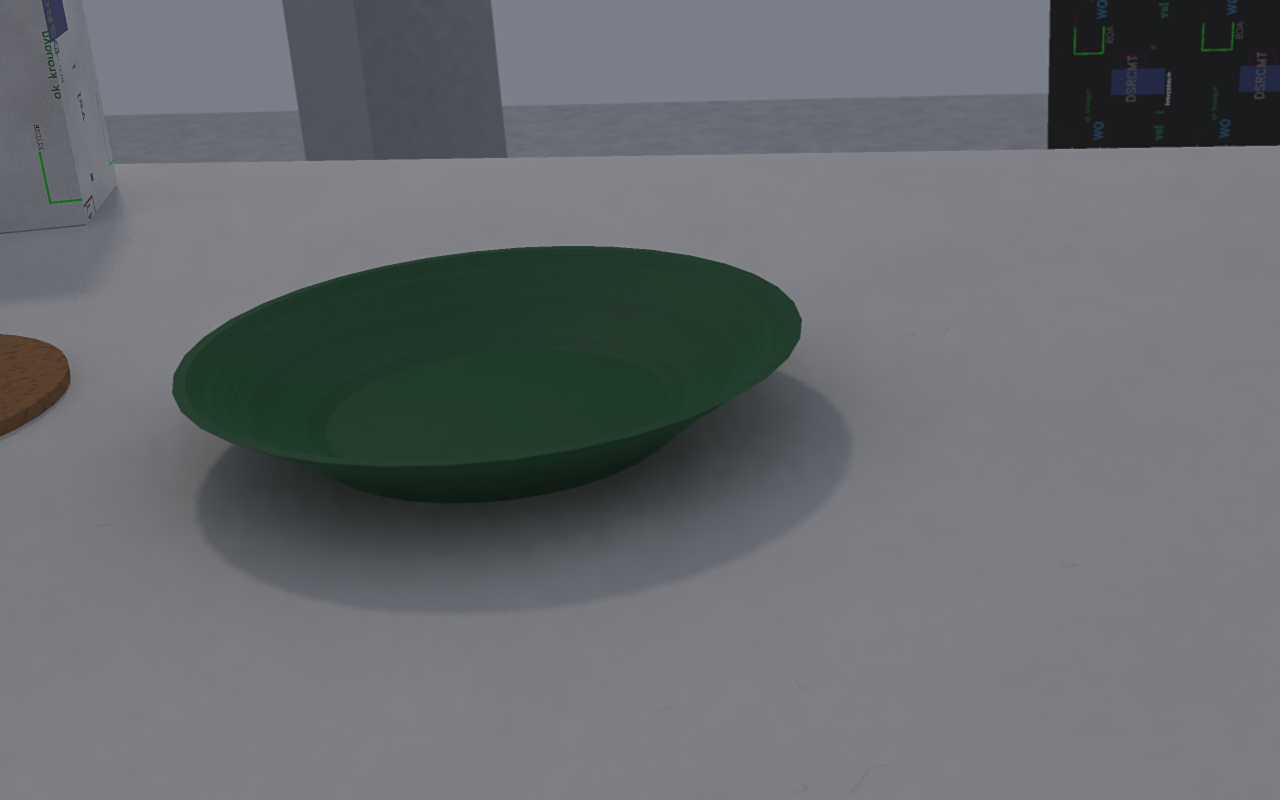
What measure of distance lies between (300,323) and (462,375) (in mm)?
47

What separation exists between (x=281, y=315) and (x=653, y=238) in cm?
15.8

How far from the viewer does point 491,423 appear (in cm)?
41.6

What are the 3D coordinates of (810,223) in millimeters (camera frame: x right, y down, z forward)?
(58, -61, 574)

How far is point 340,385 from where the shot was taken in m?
0.443

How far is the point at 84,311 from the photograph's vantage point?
541 mm

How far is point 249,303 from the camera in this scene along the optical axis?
0.536m

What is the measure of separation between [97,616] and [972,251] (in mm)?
301

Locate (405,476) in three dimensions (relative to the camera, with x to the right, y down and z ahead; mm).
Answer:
(-50, 16, 358)

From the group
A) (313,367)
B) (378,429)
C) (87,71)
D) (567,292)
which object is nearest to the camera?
(378,429)

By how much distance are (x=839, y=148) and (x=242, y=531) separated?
13.177 ft

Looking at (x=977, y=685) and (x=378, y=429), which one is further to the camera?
(x=378, y=429)

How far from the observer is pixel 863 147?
4.282m

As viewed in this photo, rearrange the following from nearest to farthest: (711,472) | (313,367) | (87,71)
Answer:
(711,472) < (313,367) < (87,71)

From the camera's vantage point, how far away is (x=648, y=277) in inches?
18.45

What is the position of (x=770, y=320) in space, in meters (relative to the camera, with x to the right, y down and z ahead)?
(0.033, -0.020, 0.422)

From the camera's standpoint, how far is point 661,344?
0.448 meters

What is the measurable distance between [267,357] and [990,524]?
195 millimetres

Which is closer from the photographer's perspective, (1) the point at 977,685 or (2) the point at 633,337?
(1) the point at 977,685

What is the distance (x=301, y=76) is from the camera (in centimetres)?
191.2

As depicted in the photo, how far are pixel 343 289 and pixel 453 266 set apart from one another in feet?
0.108

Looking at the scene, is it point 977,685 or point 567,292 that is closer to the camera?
point 977,685

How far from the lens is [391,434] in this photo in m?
0.414
